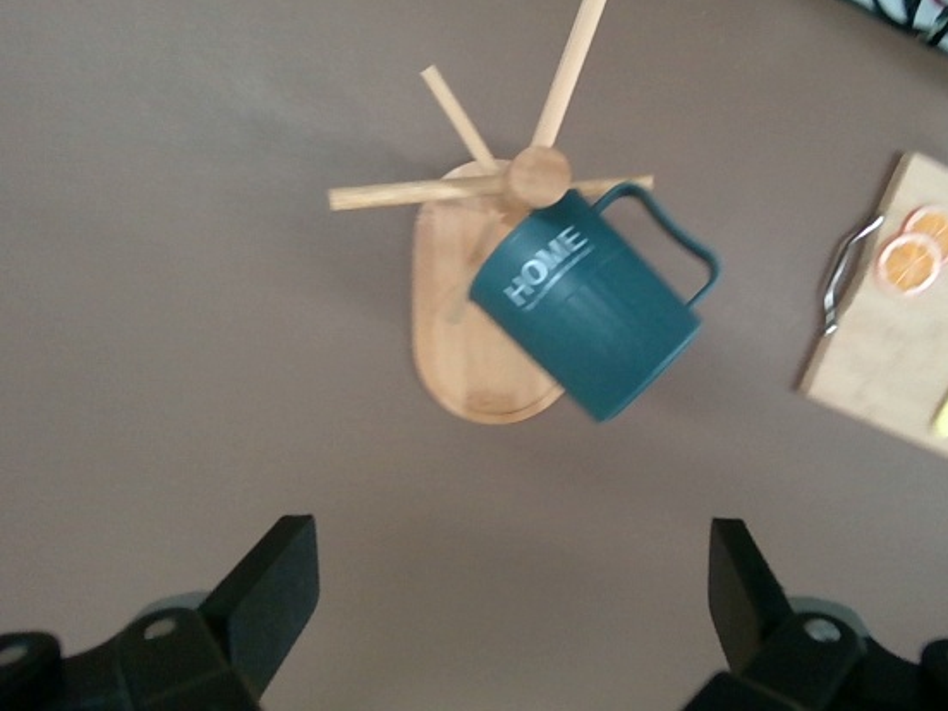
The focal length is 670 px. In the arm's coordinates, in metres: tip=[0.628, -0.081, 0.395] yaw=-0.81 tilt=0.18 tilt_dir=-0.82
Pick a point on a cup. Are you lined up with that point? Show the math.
Cup: at (567, 289)
Where the gripper would land: (457, 341)
Gap right in the picture ≈ 0.043 m
Gap up in the picture ≈ 0.056 m
Picture right, in the arm's axes = (cos(yaw), sin(yaw)) = (cos(-0.81), sin(-0.81)) = (0.689, -0.724)
Picture up, in the arm's axes = (-sin(yaw), cos(yaw)) = (0.724, 0.689)
Move = gap right * picture right + gap up * picture up = 0.043 * (0.689, -0.724) + 0.056 * (0.724, 0.689) = (0.070, 0.007) m
Target = tip + move = (0.628, -0.081) + (0.070, 0.007) = (0.698, -0.074) m
Length of the move = sqrt(0.070^2 + 0.007^2) = 0.070 m
Lined up (within 0.02 m)? 0.070 >= 0.02, so no
